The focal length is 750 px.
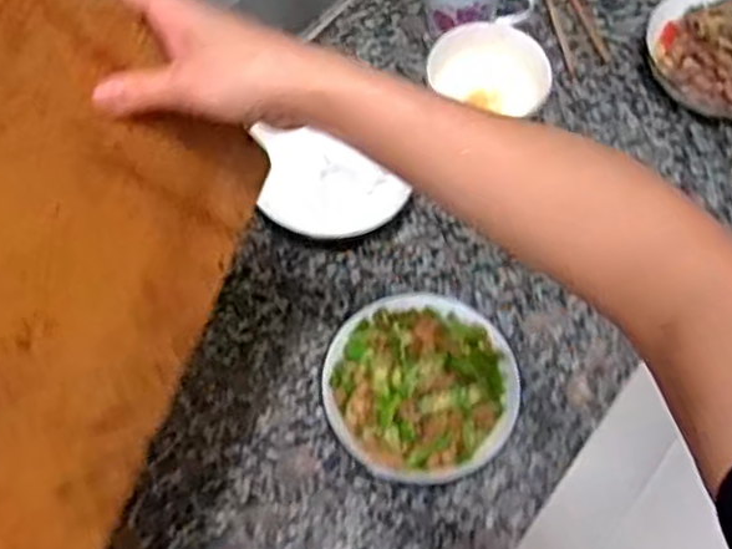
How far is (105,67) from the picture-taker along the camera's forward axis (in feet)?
1.29

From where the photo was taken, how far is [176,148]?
0.43 m

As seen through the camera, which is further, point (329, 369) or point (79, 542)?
point (329, 369)

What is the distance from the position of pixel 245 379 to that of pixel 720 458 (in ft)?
1.52

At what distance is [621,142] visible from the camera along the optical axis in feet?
2.75

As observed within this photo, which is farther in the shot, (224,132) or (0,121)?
(224,132)

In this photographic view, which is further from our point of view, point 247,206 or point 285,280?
point 285,280

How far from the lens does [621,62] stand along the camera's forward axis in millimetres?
883

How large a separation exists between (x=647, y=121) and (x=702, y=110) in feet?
0.18

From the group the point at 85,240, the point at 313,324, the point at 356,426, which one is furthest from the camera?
the point at 313,324

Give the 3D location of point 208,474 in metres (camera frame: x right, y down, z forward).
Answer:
(-0.140, 0.177, 0.644)

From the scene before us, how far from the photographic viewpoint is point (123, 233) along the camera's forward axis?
0.41m

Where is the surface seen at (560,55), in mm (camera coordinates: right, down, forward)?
(214, -239, 885)

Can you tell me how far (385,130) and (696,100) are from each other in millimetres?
585

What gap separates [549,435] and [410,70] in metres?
0.43

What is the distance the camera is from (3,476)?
0.36 m

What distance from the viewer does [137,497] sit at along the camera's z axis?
2.065 feet

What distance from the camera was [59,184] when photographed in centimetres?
37.6

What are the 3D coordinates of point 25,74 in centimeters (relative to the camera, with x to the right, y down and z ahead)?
(-16.0, -9.2, 36.1)

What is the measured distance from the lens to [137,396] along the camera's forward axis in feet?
1.37

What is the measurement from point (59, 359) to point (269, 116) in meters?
0.16

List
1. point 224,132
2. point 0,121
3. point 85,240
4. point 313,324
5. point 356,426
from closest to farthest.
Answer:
point 0,121 → point 85,240 → point 224,132 → point 356,426 → point 313,324

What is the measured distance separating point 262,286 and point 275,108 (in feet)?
1.20
